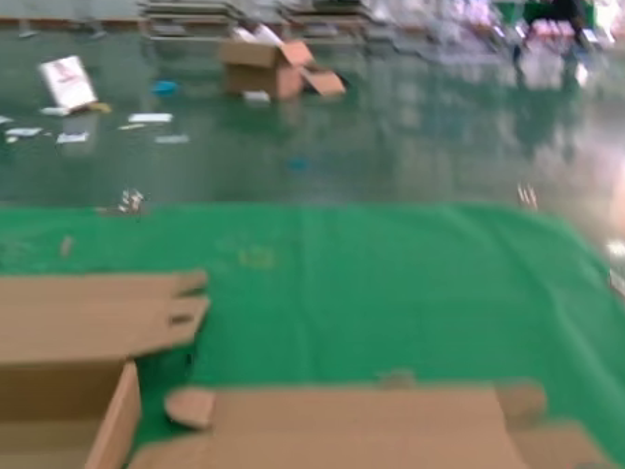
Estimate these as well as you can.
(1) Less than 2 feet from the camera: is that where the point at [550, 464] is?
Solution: yes
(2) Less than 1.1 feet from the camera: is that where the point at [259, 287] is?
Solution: no
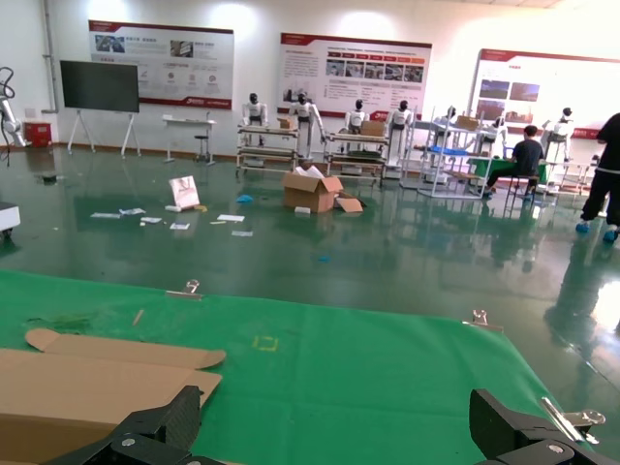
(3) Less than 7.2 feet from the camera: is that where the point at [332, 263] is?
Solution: no
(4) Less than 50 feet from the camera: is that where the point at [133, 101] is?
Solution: yes
